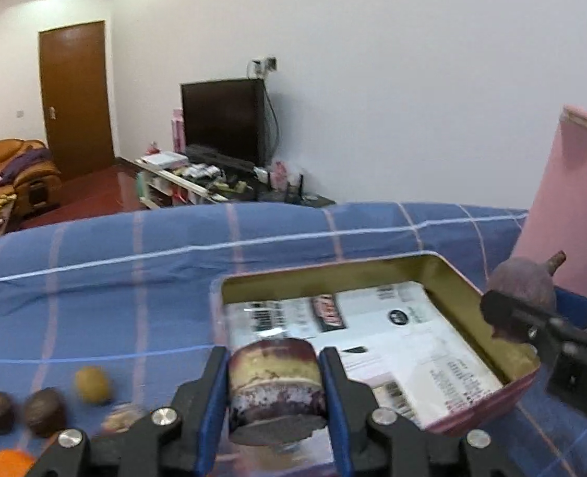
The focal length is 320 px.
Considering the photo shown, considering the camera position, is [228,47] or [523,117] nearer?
[523,117]

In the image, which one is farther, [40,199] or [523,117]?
[40,199]

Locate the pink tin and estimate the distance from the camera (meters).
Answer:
(477, 418), 0.140 meters

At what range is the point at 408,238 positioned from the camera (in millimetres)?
309

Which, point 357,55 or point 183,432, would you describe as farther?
point 357,55

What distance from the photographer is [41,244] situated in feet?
0.806

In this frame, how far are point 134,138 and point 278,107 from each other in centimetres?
243.0

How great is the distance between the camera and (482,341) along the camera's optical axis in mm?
221

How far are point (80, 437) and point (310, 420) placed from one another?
69mm

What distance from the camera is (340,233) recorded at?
29.8cm

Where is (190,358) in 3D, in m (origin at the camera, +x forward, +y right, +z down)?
(0.215, -0.076, 0.087)

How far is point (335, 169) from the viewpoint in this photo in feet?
4.569

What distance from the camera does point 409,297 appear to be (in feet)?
0.933

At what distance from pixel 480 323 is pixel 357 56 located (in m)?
1.211

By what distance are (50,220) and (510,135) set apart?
326.6cm

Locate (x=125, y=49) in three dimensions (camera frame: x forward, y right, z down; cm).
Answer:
(280.4, -183.0, -221.6)

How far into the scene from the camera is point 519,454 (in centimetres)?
13.8

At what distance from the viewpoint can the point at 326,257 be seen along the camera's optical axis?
28.8 centimetres

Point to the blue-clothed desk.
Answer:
(85, 295)
